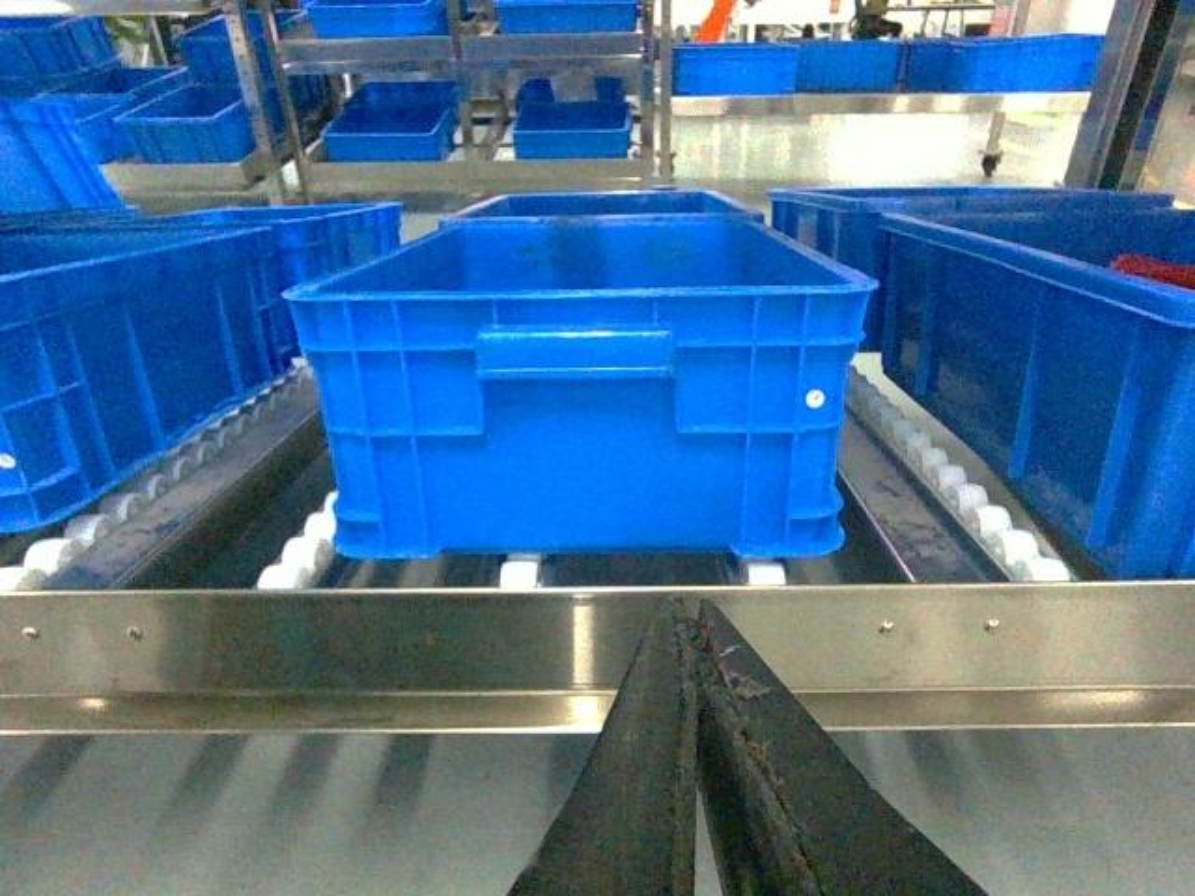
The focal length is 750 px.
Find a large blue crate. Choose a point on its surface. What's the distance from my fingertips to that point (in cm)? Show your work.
Where the fingertips would meet: pixel (675, 634), depth ≈ 10.1 cm
Large blue crate: pixel (632, 391), depth ≈ 39.9 cm
Forward = object depth - fingertip depth = 39.9 - 10.1 = 29.8 cm
Right of the fingertips ≈ 0.3 cm
Down from the fingertips ≈ -6.2 cm
Distance = √(forward² + right² + down²) = √(29.8² + 0.3² + (-6.2)²) = 30.4 cm
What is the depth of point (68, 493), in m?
0.510
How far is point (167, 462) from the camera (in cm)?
60.6
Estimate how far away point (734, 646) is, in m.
0.087
